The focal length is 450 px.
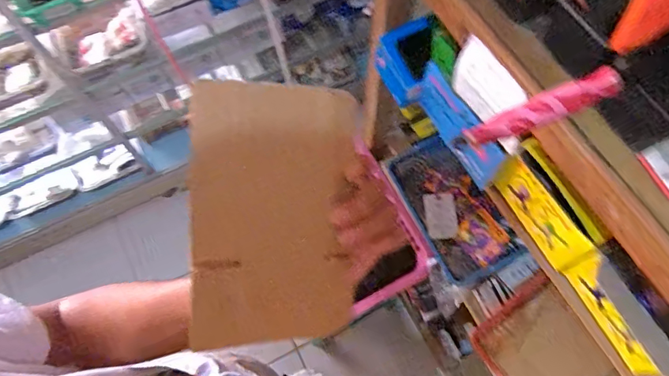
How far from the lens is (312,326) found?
0.320m

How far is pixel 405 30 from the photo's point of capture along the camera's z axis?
71.0cm

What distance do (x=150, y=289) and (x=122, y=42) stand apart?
0.965 meters

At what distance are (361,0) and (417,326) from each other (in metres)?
0.996

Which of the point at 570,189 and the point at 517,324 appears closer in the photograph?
the point at 570,189

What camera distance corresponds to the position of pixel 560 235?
23.06 inches

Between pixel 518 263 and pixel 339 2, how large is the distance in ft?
3.067

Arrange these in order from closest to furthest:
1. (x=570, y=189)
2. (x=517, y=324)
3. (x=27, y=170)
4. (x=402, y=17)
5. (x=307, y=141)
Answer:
(x=307, y=141) → (x=570, y=189) → (x=402, y=17) → (x=517, y=324) → (x=27, y=170)

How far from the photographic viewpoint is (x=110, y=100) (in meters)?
1.285

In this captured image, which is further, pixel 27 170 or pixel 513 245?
pixel 27 170

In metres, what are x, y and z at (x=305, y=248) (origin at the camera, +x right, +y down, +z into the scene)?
(-0.020, 0.042, 0.314)

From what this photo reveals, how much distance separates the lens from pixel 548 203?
579mm

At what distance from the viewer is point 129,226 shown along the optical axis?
1.606m

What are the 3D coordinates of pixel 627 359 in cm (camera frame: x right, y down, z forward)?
(37.4, 21.9, 58.0)

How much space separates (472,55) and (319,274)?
336mm

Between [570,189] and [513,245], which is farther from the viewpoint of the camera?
[513,245]

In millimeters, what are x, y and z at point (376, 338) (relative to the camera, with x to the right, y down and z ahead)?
(128, 456, 1375)

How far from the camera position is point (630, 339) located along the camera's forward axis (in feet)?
1.854

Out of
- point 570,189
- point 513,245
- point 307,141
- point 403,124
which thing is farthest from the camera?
point 403,124

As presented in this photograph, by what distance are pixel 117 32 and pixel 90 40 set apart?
76mm

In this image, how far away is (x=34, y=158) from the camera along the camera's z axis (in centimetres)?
130.8

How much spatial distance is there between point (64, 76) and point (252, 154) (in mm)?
1030

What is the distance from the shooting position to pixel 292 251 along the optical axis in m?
0.312
